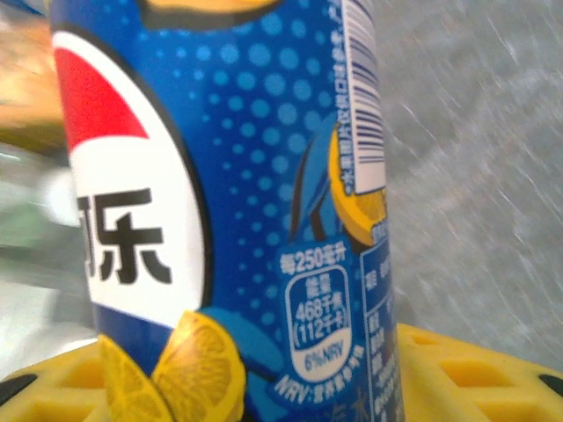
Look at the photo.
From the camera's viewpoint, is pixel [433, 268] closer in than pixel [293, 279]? No.
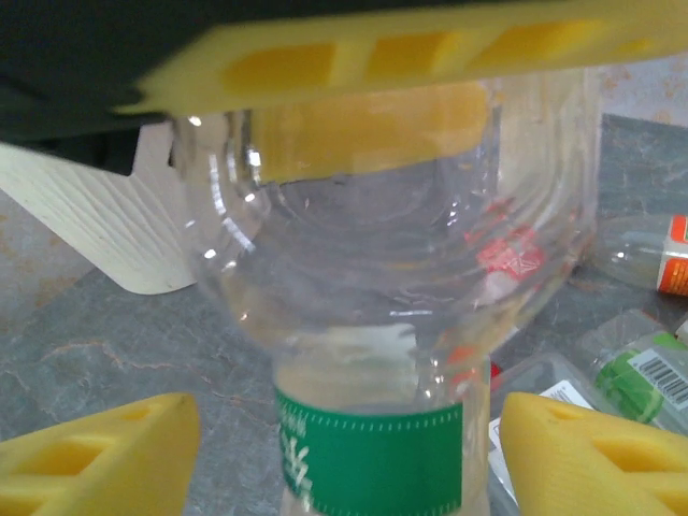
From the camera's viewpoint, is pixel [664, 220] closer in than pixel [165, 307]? Yes.
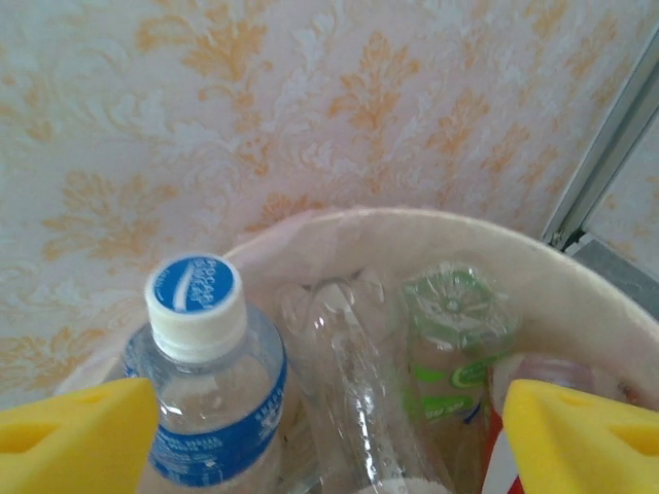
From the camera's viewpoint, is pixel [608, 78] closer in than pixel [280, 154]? No.
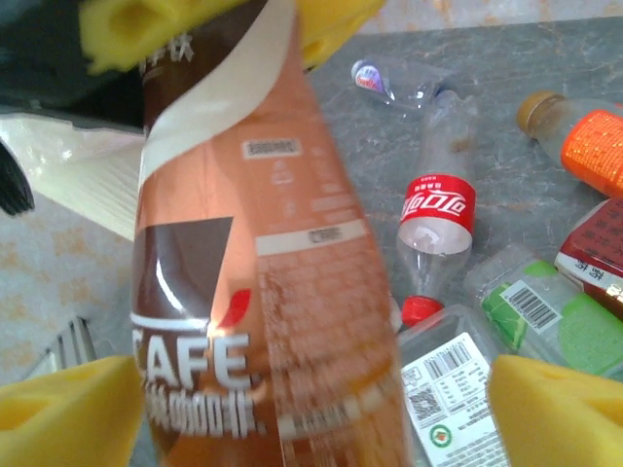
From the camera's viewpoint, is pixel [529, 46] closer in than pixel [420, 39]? Yes.
